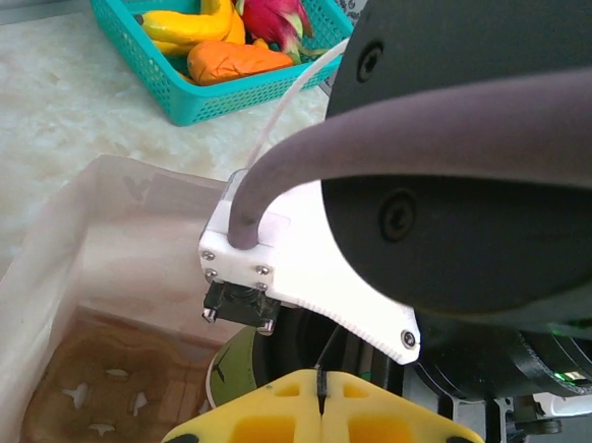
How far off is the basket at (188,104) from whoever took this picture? It's about 46.1 cm away.
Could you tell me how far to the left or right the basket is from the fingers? That's 15.5 cm to the left.
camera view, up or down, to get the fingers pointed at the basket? Up from the camera's view.
